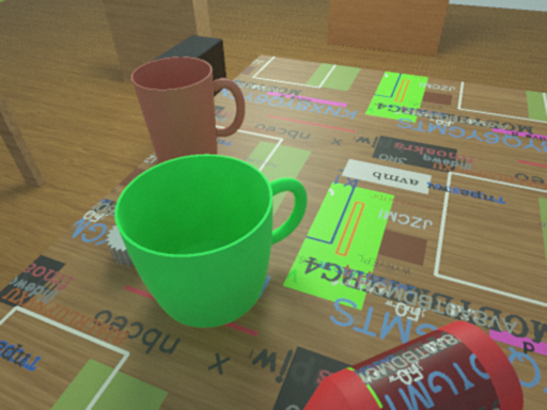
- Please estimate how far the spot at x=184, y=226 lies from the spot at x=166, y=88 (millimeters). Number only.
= 181
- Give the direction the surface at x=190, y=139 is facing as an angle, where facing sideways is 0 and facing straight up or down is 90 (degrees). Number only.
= 3
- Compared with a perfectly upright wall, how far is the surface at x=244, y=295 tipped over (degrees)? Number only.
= 8
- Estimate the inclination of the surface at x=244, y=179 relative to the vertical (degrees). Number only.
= 2
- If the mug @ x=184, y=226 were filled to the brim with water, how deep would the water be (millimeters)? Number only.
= 80
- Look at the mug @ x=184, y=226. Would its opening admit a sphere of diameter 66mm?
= Yes
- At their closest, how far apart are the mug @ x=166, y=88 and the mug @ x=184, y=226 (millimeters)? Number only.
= 96
